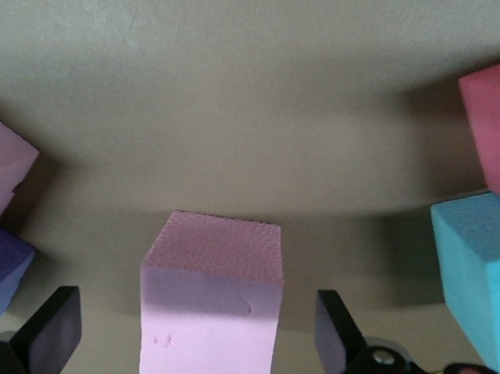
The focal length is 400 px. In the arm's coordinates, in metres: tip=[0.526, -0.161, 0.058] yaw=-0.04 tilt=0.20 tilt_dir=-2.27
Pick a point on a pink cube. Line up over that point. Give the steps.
Pink cube: pixel (212, 305)
Where the gripper would land: (201, 301)
Offset right in the image ≈ 0.005 m
Offset up in the image ≈ -0.002 m
Image right, in the arm's axes = (cos(yaw), sin(yaw)) = (cos(-0.04), sin(-0.04)) = (0.999, -0.040)
Image up, in the arm's axes = (-sin(yaw), cos(yaw)) = (0.040, 0.999)
Move = offset right × image right + offset up × image up = 0.005 × (0.999, -0.040) + (-0.002) × (0.040, 0.999) = (0.005, -0.002) m
New position = tip + move = (0.526, -0.161) + (0.005, -0.002) = (0.531, -0.163) m
Length of the move = √(0.005² + (-0.002)²) = 0.005 m
Lined up to begin with (within 0.02 m)? 0.005 < 0.02, so yes
